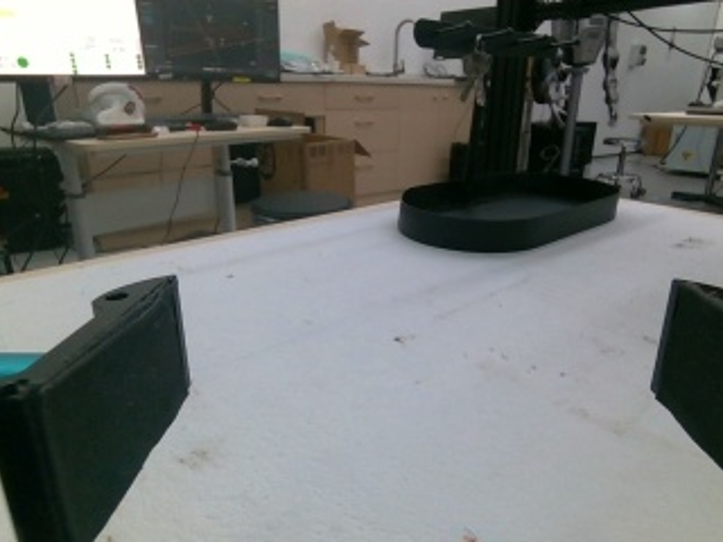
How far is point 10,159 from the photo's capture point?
6.951 feet

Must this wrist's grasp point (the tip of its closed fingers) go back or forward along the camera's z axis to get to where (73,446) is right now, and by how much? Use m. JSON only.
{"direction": "back", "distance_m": 0.054}

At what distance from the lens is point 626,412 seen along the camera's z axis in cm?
22.1

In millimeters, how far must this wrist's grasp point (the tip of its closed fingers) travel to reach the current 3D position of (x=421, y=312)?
207

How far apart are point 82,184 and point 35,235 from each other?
74.0 centimetres

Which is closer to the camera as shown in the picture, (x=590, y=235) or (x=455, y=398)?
(x=455, y=398)

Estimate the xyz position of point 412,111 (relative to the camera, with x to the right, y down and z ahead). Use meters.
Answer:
(0.333, -1.043, 3.205)

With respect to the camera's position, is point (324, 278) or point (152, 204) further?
point (152, 204)

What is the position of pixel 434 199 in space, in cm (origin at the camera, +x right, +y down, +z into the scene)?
(8.5, -8.2, 56.4)

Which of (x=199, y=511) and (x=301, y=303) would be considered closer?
(x=199, y=511)

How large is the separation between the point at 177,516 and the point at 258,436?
0.045m

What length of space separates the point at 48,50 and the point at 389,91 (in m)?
1.983

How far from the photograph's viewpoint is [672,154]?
408.2 cm

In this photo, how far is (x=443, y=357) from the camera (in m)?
0.266

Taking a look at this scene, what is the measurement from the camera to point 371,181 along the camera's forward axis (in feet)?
10.369

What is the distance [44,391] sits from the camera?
0.055 metres

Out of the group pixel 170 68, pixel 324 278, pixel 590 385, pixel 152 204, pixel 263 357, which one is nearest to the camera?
pixel 590 385

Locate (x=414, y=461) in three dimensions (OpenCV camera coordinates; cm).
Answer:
(2.1, 7.5, 19.1)

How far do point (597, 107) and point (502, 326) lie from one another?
4.290 meters

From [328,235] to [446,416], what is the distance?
0.286 metres

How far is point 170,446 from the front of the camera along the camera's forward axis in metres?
0.199

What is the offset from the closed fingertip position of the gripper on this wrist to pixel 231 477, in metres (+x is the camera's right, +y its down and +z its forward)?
(-0.060, 0.070, 0.070)

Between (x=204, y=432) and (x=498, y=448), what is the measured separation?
4.81 inches

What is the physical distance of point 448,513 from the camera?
0.551ft

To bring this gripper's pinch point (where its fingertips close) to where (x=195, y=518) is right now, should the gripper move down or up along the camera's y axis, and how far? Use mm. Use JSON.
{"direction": "down", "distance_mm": 76}

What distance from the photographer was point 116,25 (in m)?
1.554

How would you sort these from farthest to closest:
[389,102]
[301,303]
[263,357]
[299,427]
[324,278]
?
[389,102]
[324,278]
[301,303]
[263,357]
[299,427]
